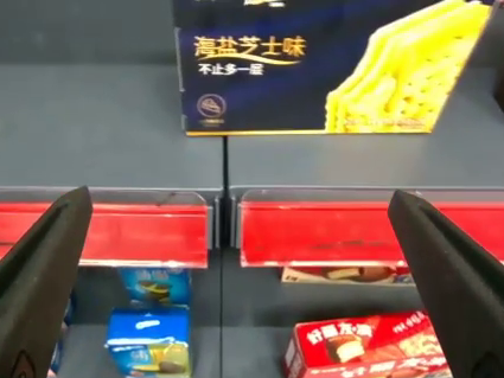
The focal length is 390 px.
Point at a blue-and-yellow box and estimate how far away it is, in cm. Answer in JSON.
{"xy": [147, 338], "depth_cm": 48.3}
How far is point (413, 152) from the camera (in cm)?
24.9
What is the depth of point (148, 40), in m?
0.342
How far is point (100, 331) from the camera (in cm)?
61.2
